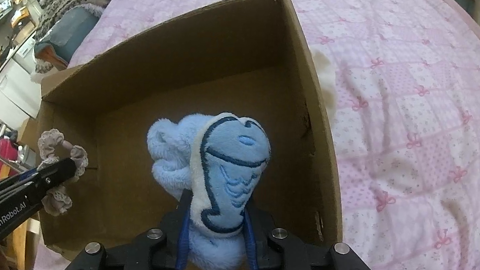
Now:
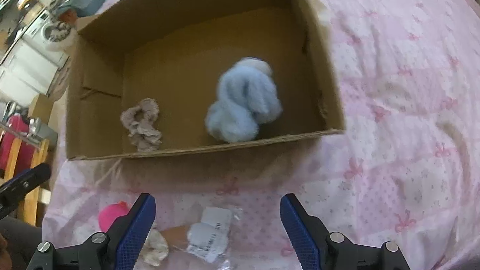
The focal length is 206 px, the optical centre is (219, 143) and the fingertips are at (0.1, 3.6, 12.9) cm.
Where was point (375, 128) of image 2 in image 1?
[376, 219]
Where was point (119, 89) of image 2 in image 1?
[92, 159]
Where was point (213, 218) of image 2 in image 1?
out of view
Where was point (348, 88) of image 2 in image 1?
[350, 171]
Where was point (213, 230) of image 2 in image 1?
out of view
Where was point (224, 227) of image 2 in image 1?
out of view
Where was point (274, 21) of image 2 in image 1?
[269, 90]
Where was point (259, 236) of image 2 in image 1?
out of view
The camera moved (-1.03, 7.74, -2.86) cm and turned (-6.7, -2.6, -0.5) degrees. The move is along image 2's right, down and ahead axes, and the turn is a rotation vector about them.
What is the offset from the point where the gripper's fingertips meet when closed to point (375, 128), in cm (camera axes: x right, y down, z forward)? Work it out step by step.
Same point in image 1: (376, 219)
Lens distortion: too large to triangulate
Depth by eye: about 17.8 cm
Right of the camera: about 17.1 cm
Down from the camera: about -1.7 cm
Offset = (right, down, depth) - fingertips = (17.1, -1.7, 17.8) - (0.1, 3.6, 12.9) = (17.0, -5.3, 4.9) cm
Between the fingers? no
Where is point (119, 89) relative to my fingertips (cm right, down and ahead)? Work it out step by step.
Same point in image 1: (92, 159)
Lens distortion: too large to triangulate
Depth by eye: about 29.1 cm
Right of the camera: about -15.9 cm
Down from the camera: about -8.7 cm
Offset = (right, down, depth) - fingertips = (-15.9, -8.7, 29.1) - (0.1, 3.6, 12.9) = (-16.0, -12.3, 16.2) cm
Between the fingers? no
